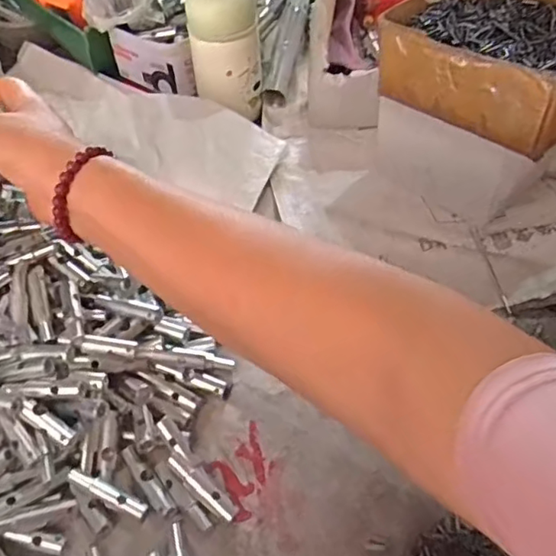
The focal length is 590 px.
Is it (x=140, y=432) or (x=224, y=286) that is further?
(x=140, y=432)

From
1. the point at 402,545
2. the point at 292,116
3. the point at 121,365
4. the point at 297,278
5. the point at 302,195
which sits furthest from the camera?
the point at 292,116

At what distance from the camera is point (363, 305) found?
267 millimetres

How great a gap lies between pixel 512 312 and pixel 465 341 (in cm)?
21.7

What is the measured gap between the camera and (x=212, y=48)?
55.1 cm

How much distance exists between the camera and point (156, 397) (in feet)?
1.325

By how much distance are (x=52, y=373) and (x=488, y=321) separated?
0.257m

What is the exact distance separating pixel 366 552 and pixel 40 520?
18.5 cm

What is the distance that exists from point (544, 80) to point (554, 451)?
26.1 centimetres

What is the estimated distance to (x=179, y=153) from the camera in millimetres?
550

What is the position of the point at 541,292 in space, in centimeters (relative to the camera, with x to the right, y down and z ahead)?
(19.1, 1.0, 44.0)

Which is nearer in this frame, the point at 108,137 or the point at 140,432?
the point at 140,432

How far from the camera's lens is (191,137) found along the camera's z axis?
552mm

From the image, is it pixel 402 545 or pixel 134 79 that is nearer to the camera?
pixel 402 545

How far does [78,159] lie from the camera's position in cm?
35.4

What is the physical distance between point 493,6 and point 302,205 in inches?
9.37

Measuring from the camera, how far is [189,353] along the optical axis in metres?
0.407

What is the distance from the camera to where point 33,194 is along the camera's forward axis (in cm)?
37.2

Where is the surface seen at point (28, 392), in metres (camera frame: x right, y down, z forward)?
(-0.152, 0.069, 0.363)

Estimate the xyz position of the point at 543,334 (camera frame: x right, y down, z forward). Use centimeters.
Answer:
(18.8, 3.9, 43.2)

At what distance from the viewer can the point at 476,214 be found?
506mm

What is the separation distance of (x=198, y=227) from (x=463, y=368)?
0.153m

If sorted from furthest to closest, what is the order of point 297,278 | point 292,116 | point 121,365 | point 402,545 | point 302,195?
1. point 292,116
2. point 302,195
3. point 121,365
4. point 402,545
5. point 297,278
